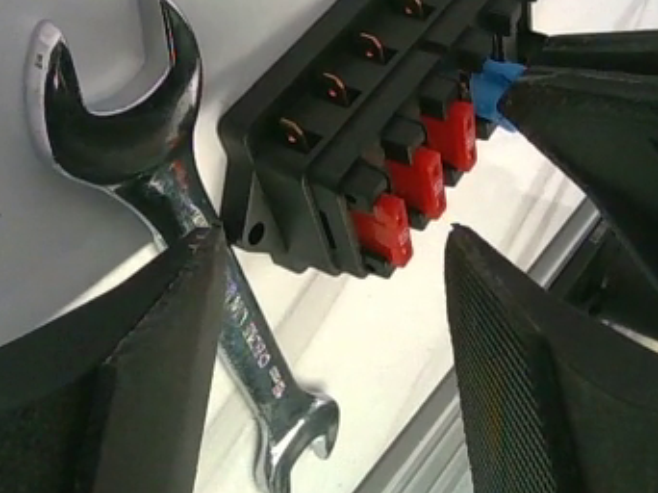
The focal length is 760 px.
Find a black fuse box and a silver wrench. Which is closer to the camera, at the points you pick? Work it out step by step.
Black fuse box: pixel (349, 139), depth ≈ 15.9 cm
Silver wrench: pixel (131, 149), depth ≈ 13.2 cm
Compare the depths: 13.2 < 15.9
Answer: silver wrench
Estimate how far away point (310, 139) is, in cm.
16.0
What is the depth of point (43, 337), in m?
0.09
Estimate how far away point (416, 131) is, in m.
0.16
